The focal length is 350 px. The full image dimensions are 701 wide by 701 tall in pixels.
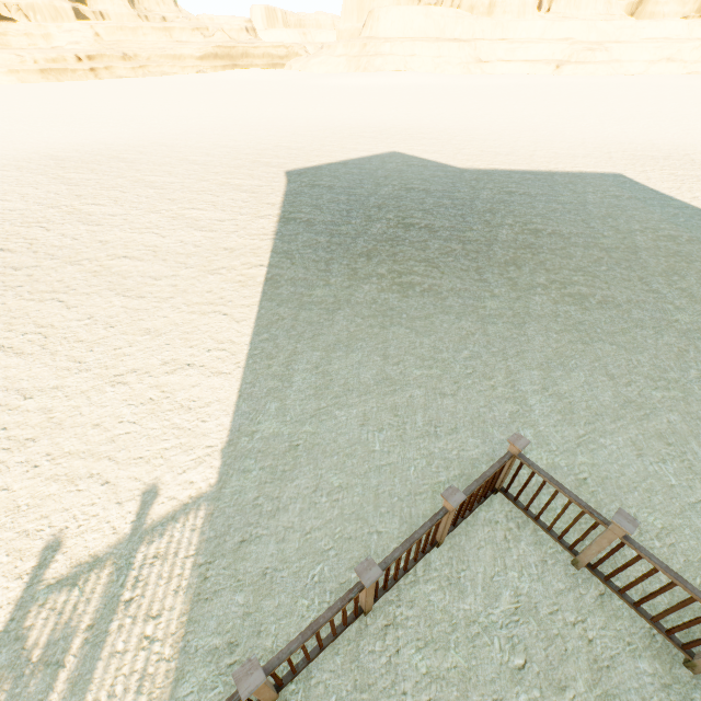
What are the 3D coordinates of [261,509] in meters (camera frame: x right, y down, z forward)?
(-1.05, 1.87, 4.12)

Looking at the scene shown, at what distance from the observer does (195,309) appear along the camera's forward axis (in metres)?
7.31

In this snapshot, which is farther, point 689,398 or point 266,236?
point 266,236

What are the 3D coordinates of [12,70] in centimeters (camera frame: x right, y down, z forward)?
(-5525, -4576, 5731)

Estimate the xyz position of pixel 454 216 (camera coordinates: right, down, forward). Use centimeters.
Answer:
(334, -433, 1132)

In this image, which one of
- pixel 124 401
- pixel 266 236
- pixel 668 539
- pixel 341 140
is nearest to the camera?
pixel 668 539

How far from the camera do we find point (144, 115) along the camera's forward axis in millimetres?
28984

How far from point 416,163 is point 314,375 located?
574 inches

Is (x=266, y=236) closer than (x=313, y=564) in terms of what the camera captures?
No

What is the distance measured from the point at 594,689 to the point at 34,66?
93716 mm

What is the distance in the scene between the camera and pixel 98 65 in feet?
214

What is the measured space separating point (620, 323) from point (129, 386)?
9012 millimetres

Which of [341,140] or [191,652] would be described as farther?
[341,140]

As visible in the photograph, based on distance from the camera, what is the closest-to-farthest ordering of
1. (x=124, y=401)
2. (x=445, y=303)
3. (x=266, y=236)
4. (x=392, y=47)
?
1. (x=124, y=401)
2. (x=445, y=303)
3. (x=266, y=236)
4. (x=392, y=47)

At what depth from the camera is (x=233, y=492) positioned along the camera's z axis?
14.1 ft

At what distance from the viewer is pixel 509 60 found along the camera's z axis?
66.5 m

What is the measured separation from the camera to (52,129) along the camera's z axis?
78.5 ft

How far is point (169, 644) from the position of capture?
10.5 feet

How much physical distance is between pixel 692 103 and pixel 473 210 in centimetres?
4137

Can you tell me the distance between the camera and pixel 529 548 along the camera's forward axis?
380cm

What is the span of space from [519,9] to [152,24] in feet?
253

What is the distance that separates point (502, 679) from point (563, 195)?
14.6 metres

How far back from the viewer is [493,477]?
3.78m
